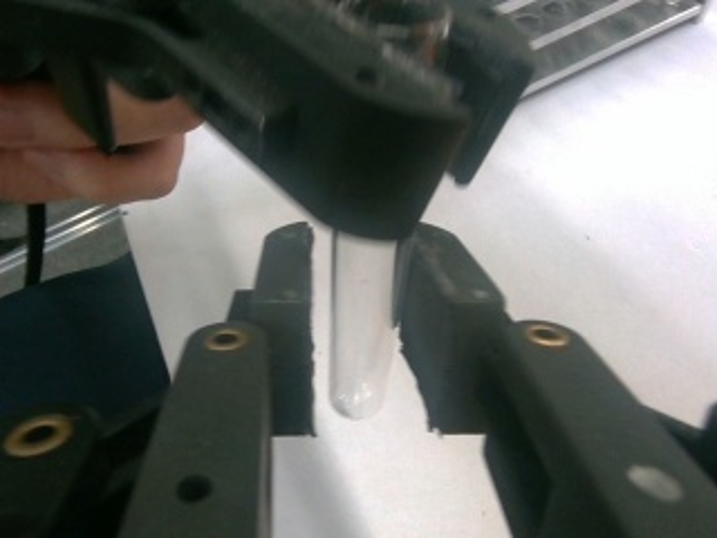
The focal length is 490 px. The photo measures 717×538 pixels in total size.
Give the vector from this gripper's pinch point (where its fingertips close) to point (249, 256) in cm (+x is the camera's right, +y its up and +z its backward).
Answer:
(-6.0, 1.3, -15.3)

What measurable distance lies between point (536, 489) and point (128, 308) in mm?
313

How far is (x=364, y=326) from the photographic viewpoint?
0.094 meters

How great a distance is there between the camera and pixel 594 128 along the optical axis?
288 mm

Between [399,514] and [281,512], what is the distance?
0.047 metres

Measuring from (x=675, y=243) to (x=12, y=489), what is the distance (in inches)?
10.58

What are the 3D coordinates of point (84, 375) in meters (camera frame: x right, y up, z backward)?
(-0.175, -0.068, -0.296)

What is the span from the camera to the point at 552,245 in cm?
24.7

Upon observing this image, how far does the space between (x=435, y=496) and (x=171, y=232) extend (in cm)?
20.2

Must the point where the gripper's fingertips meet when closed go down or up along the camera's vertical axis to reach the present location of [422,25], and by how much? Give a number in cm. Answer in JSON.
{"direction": "up", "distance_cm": 4.0}

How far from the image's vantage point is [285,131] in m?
0.064

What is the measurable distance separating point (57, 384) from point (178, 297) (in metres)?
0.114

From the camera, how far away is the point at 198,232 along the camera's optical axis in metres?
0.281

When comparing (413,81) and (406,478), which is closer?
(413,81)

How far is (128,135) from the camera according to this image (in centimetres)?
12.8

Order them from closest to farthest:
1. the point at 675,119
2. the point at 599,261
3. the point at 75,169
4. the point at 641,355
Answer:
the point at 75,169
the point at 641,355
the point at 599,261
the point at 675,119

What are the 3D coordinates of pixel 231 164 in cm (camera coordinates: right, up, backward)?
(-8.2, 6.7, -30.9)

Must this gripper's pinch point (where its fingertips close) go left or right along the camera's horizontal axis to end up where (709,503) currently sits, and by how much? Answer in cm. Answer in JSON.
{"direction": "right", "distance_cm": 3.2}

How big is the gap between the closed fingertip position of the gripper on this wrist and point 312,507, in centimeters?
11.9

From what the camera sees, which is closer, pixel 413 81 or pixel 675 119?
pixel 413 81

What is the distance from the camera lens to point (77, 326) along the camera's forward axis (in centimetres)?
31.1

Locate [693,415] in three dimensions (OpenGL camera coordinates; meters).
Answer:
(0.128, -0.056, -0.196)

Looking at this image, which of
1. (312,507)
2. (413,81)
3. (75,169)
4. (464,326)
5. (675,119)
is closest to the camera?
(413,81)

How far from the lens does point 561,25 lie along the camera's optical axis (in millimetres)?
276

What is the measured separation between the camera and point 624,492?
47 mm

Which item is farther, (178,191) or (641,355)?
(178,191)

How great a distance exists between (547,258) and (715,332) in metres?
0.072
